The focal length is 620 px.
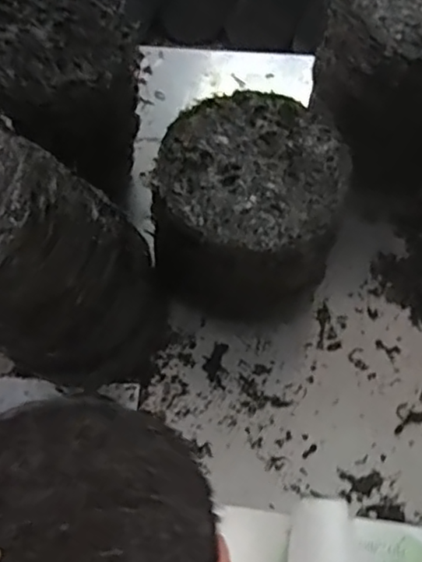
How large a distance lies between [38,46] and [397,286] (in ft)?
1.664

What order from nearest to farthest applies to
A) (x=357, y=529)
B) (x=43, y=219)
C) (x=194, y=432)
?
(x=43, y=219), (x=357, y=529), (x=194, y=432)

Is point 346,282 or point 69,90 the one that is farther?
point 346,282

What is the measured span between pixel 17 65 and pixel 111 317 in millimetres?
274

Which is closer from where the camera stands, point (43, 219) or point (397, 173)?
point (43, 219)

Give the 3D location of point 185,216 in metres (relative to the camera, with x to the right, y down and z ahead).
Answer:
(-0.025, -0.062, 0.627)

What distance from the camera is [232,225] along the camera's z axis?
63.2 cm

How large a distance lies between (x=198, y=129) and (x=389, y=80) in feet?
0.687

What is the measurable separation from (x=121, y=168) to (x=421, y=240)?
1.345 ft

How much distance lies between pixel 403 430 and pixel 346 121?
0.387 m

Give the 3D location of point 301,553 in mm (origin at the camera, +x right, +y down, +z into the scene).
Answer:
(92, 274, 596)

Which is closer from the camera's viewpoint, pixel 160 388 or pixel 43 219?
pixel 43 219

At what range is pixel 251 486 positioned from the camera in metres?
0.688

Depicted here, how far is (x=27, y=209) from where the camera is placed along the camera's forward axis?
0.545 metres

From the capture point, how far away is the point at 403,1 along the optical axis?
704 millimetres

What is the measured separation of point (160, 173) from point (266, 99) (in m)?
0.152

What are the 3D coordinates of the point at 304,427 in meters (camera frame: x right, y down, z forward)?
(0.111, 0.175, 0.725)

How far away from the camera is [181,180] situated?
0.653 metres

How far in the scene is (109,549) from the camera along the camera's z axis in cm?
42.3

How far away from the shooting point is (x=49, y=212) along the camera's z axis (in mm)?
580

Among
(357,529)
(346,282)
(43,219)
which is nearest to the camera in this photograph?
(43,219)

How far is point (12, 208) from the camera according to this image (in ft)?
1.779

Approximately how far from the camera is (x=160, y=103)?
99.4cm
